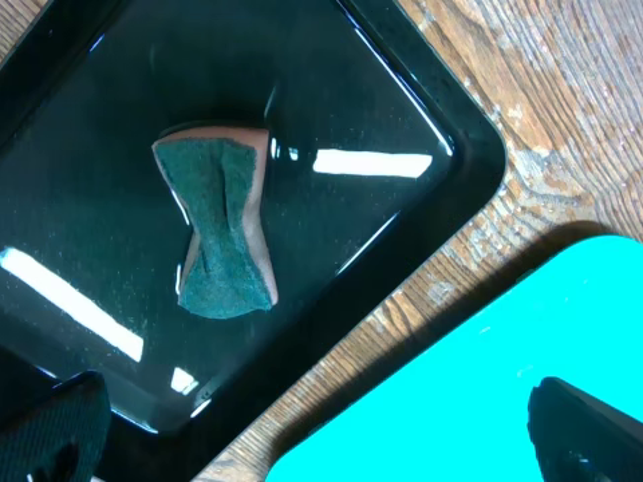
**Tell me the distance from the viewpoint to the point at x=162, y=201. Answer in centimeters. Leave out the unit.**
22.4

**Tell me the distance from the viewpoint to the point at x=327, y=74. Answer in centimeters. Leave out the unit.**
21.4

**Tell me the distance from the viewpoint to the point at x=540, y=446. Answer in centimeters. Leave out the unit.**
9.2

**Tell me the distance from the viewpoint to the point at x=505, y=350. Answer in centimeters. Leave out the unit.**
29.4

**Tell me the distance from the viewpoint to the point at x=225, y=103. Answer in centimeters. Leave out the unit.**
21.2

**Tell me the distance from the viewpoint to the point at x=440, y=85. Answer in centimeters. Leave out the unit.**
20.2

